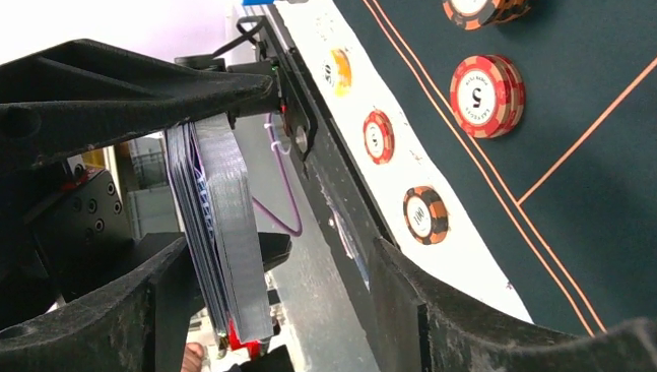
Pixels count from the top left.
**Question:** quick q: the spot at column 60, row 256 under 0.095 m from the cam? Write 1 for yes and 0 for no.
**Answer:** 0

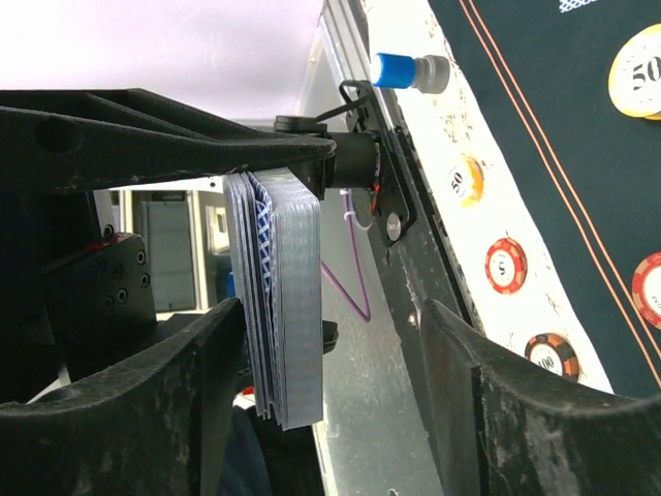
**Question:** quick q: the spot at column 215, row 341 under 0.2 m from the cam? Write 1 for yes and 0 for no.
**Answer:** 1

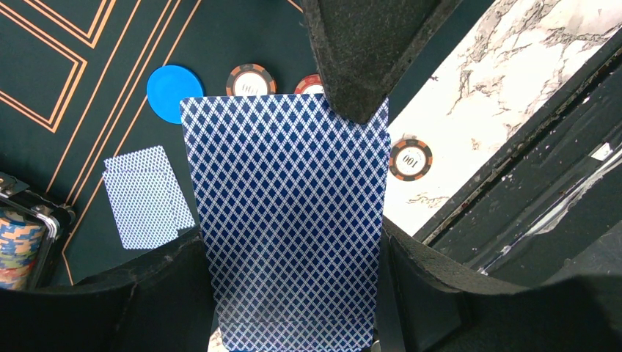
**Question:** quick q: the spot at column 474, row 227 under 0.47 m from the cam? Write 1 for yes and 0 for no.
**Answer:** 1

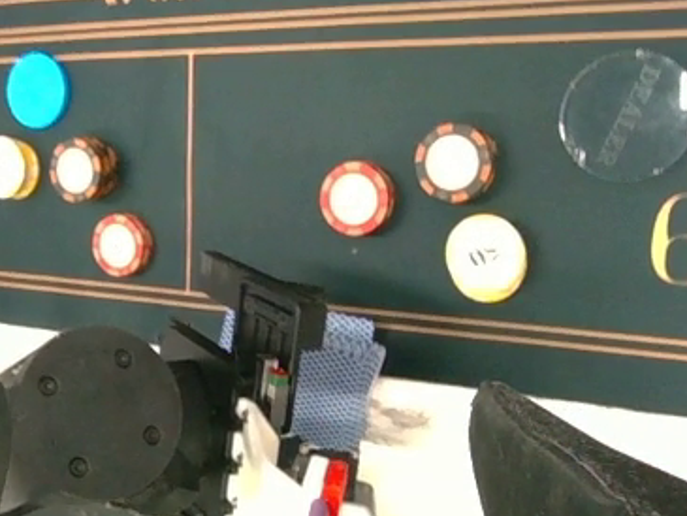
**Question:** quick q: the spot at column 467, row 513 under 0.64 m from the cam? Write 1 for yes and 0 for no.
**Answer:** 1

